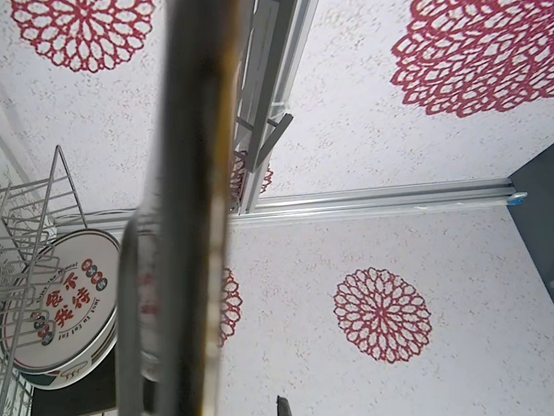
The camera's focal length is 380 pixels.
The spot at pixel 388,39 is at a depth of 58 centimetres.
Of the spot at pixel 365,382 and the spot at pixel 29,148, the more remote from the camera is the spot at pixel 365,382.
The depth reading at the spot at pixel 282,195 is 87 centimetres.
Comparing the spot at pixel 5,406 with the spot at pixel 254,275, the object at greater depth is the spot at pixel 254,275.
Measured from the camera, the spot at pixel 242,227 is 87 centimetres away.
